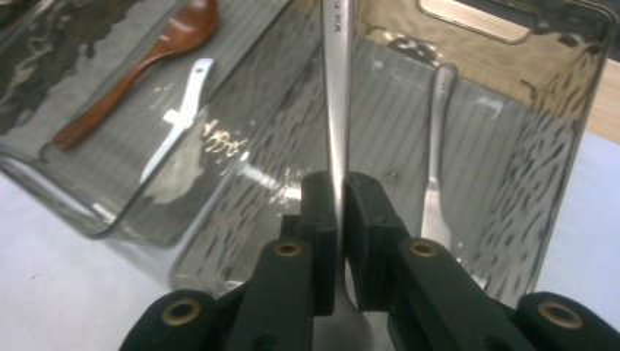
distance from camera to the silver metal utensil seen at <337, 88>? No need to be exact. Reply in plain English. -> Measured from the camera, the silver metal utensil seen at <337, 88> is 3 inches away.
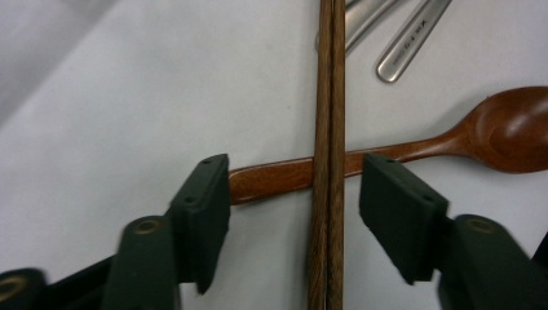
distance from camera to the reddish-brown wooden spoon seen at <414, 151>? No need to be exact. Reply in plain English. -> Measured from the camera, the reddish-brown wooden spoon seen at <414, 151> is 5 inches away.
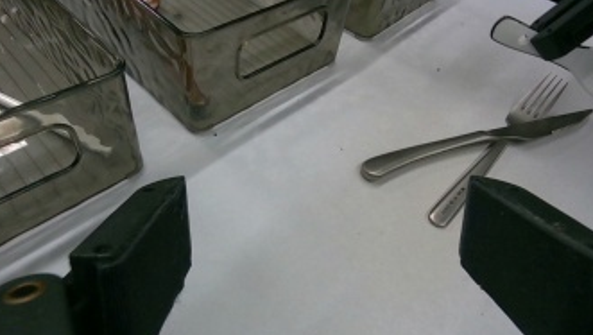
distance from camera to the surface at <137, 334>? No need to be exact. Reply in plain English. -> Measured from the camera, the surface at <137, 334> is 3 inches away.
